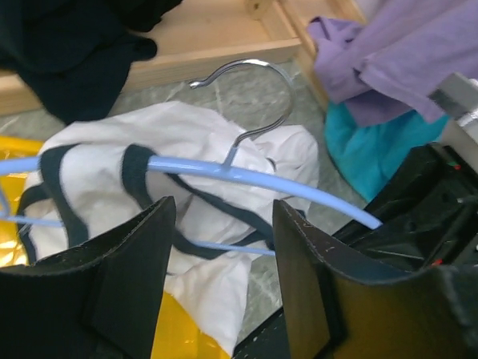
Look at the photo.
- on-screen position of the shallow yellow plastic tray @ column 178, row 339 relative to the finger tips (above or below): below
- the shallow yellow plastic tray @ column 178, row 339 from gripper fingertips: 28.3 cm
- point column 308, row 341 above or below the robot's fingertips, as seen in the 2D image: below
